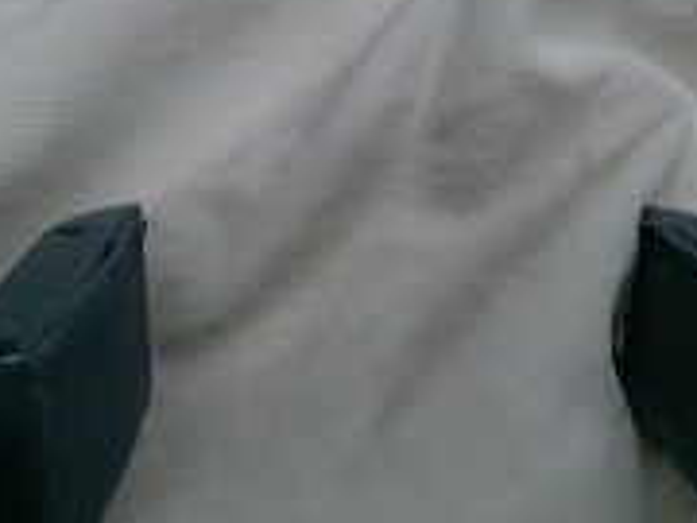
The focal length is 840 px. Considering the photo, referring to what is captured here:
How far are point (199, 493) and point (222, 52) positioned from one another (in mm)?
61

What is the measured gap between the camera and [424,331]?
96 mm

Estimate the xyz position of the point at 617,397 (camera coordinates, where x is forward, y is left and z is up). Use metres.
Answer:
(0.093, -0.029, -0.015)

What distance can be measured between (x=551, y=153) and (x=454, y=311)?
25 millimetres

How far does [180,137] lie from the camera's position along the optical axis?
108 millimetres

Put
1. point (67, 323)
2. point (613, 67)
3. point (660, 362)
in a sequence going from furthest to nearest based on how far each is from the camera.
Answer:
point (613, 67)
point (660, 362)
point (67, 323)

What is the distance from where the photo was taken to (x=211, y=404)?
9.3 centimetres

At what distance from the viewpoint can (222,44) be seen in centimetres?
11.7

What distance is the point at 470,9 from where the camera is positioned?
118 millimetres

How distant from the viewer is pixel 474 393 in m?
0.093

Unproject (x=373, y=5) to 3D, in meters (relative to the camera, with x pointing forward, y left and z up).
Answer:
(0.122, -0.004, 0.038)

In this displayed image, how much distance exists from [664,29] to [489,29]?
0.087 ft

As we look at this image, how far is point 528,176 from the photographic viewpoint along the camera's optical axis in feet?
0.341

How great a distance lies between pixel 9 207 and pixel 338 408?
0.047 m

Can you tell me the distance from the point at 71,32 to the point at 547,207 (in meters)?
0.067

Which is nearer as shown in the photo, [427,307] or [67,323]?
[67,323]

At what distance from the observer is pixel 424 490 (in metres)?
0.089

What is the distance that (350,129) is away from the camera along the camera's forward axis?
0.107 metres

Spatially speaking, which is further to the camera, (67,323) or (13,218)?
(13,218)

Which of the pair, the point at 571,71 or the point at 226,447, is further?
the point at 571,71

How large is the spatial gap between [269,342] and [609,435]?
0.125ft

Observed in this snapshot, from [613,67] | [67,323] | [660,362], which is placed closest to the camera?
[67,323]

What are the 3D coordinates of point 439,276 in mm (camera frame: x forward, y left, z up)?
(99, -10, -2)
